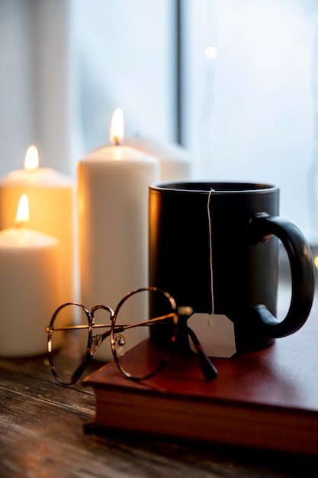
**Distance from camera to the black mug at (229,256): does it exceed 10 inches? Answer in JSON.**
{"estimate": true}

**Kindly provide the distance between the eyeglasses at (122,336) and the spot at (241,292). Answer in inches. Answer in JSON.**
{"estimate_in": 3.1}

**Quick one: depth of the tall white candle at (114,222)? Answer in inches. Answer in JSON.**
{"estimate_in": 24.9}

